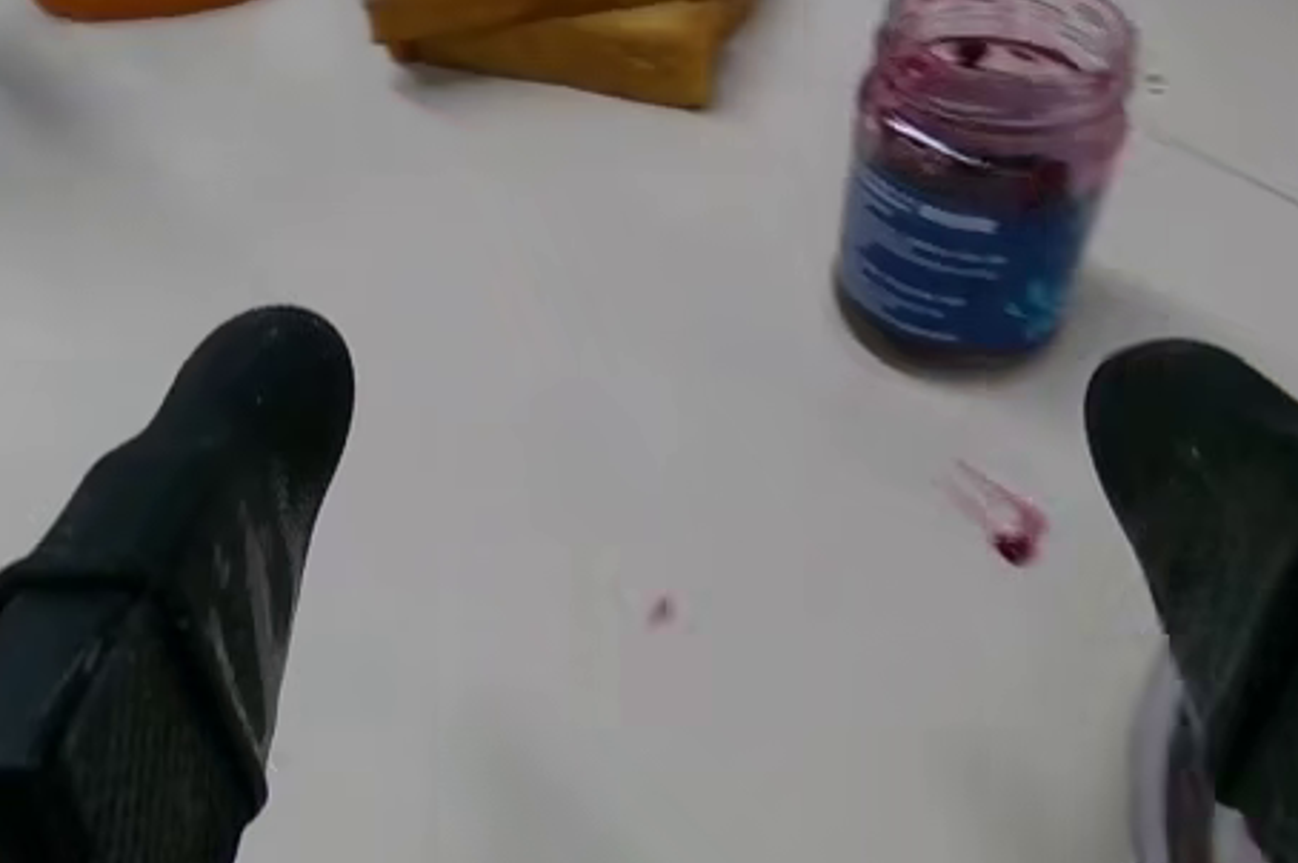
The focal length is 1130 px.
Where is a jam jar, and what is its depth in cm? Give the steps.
Pixel: (993, 107)
Edges: (854, 152), (1106, 184)
Apparent size = √((1106 − 854)² + (184 − 152)²) = 254 px
Real size ≈ 5.2 cm
Depth = focal length × real size / apparent size = 1130 × 5.2 / 254 = 23.1 cm
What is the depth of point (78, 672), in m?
0.060
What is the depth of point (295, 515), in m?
0.091
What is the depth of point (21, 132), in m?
0.348
